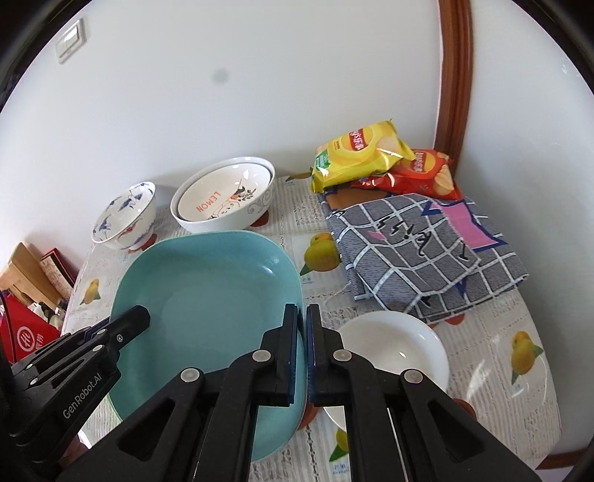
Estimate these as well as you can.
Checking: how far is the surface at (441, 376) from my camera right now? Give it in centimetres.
15.6 cm.

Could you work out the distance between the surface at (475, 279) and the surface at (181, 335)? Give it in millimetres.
336 mm.

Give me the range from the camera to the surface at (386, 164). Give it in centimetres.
32.8 cm.

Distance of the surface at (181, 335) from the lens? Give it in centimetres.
13.7 cm.

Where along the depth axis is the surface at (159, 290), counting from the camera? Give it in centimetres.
14.8 cm.

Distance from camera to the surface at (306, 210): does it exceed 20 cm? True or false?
True.

